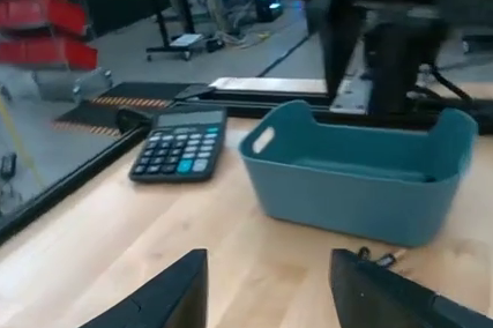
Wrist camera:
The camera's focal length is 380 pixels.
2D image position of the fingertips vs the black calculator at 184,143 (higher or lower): lower
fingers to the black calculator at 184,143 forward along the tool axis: 0.426 meters
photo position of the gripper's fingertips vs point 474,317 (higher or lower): higher
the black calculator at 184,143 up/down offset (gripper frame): down: 0.045 meters
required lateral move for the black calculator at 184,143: left
